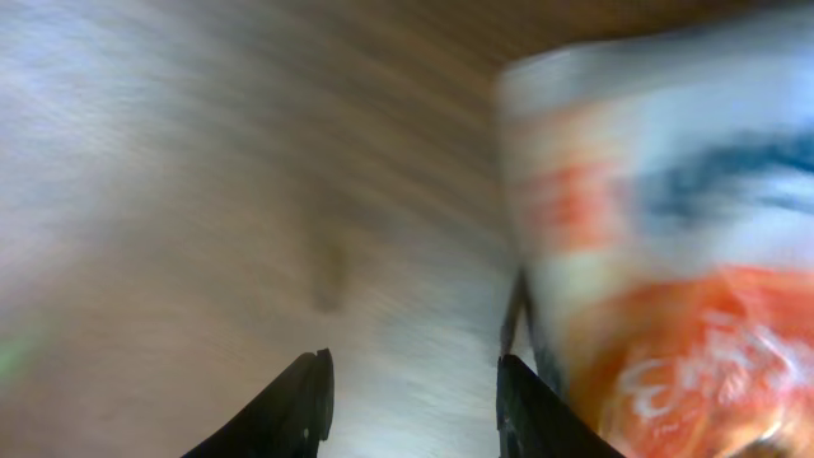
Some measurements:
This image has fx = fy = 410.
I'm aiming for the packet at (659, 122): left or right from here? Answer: Right, judging by the image.
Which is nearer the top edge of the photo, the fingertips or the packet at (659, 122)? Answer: The packet at (659, 122) is nearer the top of the photo than the fingertips.
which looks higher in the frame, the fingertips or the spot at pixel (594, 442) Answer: The fingertips are higher in the frame.
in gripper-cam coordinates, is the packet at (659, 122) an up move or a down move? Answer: Direction: up.
